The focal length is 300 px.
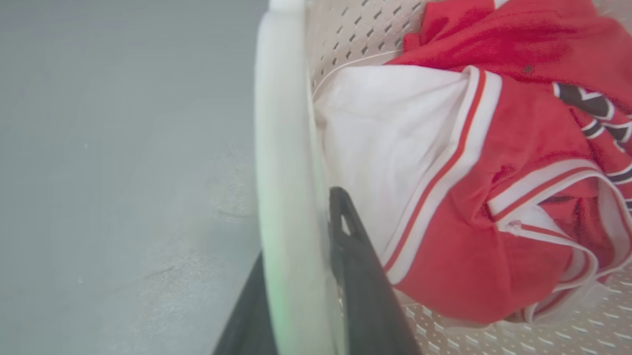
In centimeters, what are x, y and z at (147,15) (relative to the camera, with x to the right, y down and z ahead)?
(-20.9, -20.2, 37.5)

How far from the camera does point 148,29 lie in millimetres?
375

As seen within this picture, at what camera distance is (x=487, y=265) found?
177 mm

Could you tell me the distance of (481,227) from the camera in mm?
177

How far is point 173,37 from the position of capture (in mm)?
379

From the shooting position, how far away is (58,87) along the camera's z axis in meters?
0.361

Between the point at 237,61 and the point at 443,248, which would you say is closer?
the point at 443,248

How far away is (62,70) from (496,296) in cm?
49.5

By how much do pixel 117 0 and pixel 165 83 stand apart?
119 mm

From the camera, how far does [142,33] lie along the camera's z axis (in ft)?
1.229

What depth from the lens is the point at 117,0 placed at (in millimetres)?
370

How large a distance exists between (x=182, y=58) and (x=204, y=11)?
0.067m

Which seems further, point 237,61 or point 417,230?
point 237,61

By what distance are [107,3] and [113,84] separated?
101 mm

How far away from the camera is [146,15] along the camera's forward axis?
37.5 cm

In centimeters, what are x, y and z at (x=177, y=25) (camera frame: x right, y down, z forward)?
(-17.3, -19.1, 38.0)

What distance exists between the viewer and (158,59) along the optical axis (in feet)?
1.235

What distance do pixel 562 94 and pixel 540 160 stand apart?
49mm

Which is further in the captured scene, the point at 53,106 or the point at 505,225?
the point at 53,106

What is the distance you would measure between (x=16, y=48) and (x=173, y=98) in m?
0.197

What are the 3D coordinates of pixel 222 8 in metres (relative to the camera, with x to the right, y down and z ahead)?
(-0.119, -0.217, 0.386)
